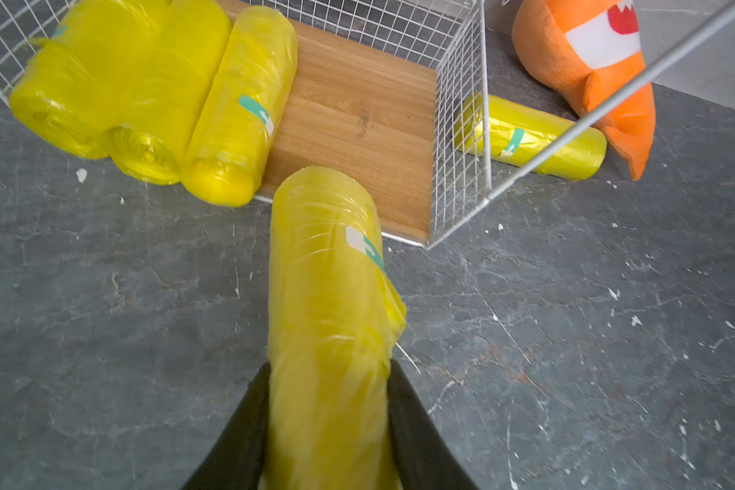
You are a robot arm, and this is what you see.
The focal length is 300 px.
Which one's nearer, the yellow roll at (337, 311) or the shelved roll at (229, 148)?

the yellow roll

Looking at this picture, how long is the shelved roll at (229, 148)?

about 15.0 cm

